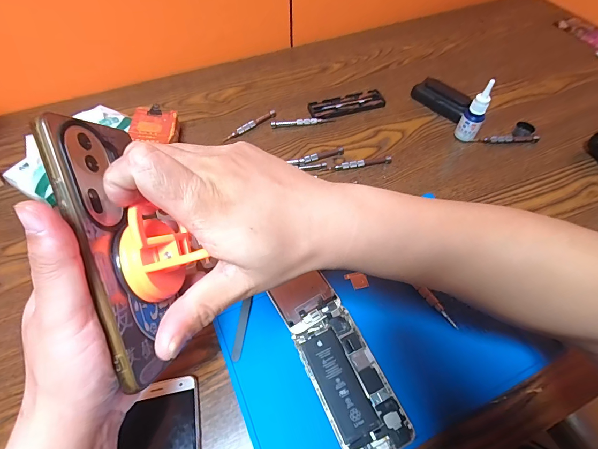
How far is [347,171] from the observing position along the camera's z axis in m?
0.478

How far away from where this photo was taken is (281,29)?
67.6 cm

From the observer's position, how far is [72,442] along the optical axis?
0.580 ft

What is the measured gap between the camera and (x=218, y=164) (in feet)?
0.613

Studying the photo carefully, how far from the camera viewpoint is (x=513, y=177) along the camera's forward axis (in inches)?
18.56

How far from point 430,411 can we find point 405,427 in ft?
0.097

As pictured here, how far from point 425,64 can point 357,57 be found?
13.2cm

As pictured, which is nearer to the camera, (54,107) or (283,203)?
(283,203)

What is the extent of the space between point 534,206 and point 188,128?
52.4 cm

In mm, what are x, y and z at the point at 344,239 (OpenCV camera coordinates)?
(29, 10, 206)

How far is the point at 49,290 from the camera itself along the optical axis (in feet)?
0.526

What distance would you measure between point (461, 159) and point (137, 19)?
0.647 meters

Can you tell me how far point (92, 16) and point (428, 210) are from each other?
2.285 ft

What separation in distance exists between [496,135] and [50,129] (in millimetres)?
559

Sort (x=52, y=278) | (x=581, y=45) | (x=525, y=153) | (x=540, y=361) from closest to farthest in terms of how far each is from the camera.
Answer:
(x=52, y=278), (x=540, y=361), (x=525, y=153), (x=581, y=45)

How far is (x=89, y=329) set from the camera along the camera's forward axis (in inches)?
6.75

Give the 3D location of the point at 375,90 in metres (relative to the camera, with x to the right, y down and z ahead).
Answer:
(0.134, -0.234, 0.576)

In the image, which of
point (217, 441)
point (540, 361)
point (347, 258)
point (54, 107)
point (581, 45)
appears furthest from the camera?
point (581, 45)

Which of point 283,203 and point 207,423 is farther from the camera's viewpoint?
point 207,423

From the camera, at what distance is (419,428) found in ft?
0.968

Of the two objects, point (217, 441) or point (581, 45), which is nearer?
point (217, 441)

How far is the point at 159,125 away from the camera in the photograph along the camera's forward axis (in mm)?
487

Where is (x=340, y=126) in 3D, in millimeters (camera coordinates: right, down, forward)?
(67, -158, 531)
